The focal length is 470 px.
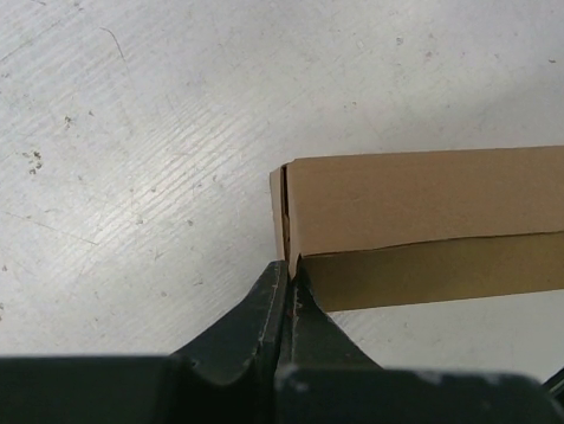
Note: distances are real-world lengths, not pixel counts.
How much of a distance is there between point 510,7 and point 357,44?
3.45 inches

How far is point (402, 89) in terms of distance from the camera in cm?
24.6

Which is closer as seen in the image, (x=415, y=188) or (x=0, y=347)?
(x=415, y=188)

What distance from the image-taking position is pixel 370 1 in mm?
244

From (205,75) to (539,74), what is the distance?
18.2 centimetres

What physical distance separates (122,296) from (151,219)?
4.2 cm

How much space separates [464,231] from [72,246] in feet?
0.624

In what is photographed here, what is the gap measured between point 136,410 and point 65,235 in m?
0.230

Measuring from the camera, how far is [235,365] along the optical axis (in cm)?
7.2

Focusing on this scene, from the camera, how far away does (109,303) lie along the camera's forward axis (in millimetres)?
242

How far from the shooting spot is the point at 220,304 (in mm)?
245

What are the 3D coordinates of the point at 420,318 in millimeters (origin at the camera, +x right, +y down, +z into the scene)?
(76, 58, 251)

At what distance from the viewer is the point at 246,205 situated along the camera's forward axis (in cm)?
24.4

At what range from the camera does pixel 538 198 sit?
0.148 m

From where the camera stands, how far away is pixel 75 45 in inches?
9.33

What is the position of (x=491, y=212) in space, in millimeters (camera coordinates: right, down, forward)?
(66, 0, 143)

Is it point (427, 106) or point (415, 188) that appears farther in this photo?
point (427, 106)

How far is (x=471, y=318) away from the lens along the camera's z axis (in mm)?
253

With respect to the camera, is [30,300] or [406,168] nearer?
[406,168]

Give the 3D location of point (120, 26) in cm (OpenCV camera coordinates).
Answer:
(-8.1, -9.3, 23.8)

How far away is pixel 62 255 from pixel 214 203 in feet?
0.267
